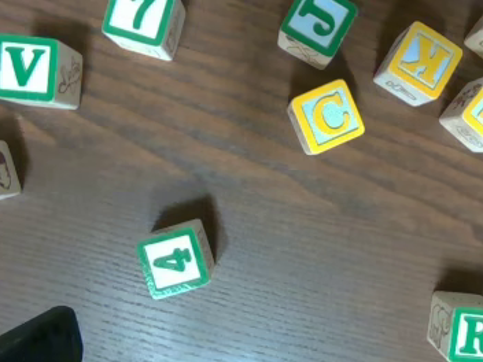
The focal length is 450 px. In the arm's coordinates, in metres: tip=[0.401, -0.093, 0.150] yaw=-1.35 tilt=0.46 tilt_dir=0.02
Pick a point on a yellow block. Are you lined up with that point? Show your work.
Yellow block: at (323, 111)
Where the gripper would land: (261, 234)
Error right in the picture ≈ 0.029 m
Error up in the picture ≈ 0.065 m
Picture right, in the arm's axes = (cos(yaw), sin(yaw)) = (cos(-1.35), sin(-1.35)) = (0.219, -0.976)
Picture up, in the arm's axes = (-sin(yaw), cos(yaw)) = (0.976, 0.219)
Move = error right × picture right + error up × picture up = 0.029 × (0.219, -0.976) + 0.065 × (0.976, 0.219) = (0.070, -0.014) m
New position = tip + move = (0.401, -0.093) + (0.070, -0.014) = (0.471, -0.107) m
Length of the move = √(0.070² + (-0.014)²) = 0.071 m
Lined up (within 0.02 m)? 0.071 ≥ 0.02, so no
